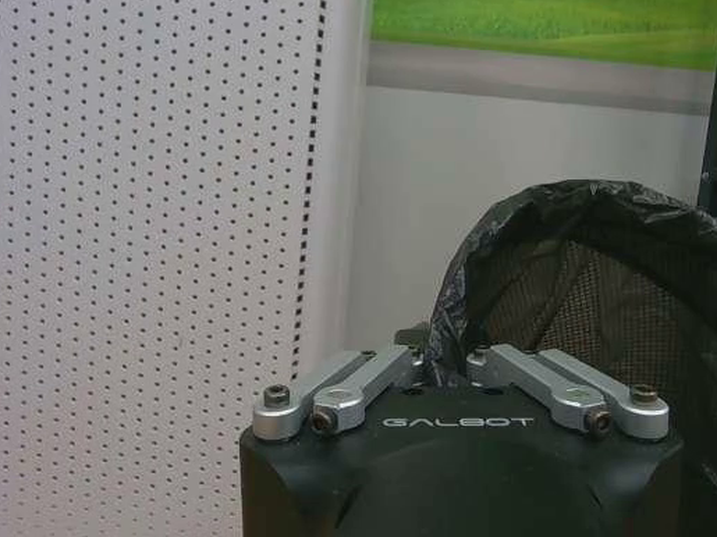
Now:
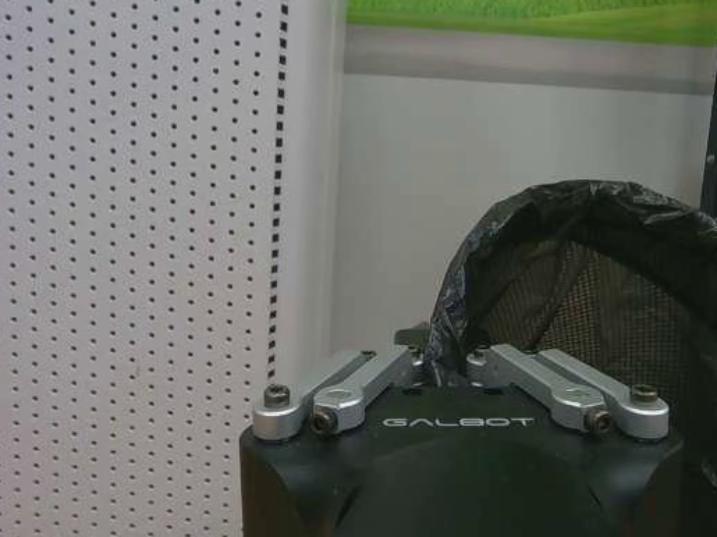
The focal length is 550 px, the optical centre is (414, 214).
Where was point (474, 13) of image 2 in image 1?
[487, 33]
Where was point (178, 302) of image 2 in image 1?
[219, 282]
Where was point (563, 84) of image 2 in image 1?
[569, 101]
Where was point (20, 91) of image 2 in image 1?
[93, 93]
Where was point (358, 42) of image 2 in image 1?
[379, 57]
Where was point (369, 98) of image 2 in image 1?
[387, 108]
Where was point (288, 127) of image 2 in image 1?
[321, 127]
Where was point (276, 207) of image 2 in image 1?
[308, 202]
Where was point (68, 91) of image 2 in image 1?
[134, 94]
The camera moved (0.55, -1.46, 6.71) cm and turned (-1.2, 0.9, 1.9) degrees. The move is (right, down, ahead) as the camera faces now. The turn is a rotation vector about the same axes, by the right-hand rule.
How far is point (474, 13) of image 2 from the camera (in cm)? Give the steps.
In image 1: (487, 33)
Lens distortion: small
With the camera's turn undone = (487, 33) rotated by (1.2, -0.9, -1.9) degrees = (472, 18)
Parallax in y = 18 - 13 = 5 px, too small to triangulate
Depth by eye ≈ 96.6 cm
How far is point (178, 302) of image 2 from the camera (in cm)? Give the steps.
In image 1: (219, 282)
Lens distortion: small
With the camera's turn undone = (219, 282) rotated by (1.2, -0.9, -1.9) degrees = (212, 277)
Parallax in x = 212 - 178 = 34 px
Pixels from centre = 212 - 414 = -202 px
Depth = (focal length × move right - pixels from centre × move ahead) / parallax = (550 × 0.55 - (-202) × 6.71) / 34 = (302.5 - (-1355.42)) / 34 = 1657.92 / 34 = 48.8 cm
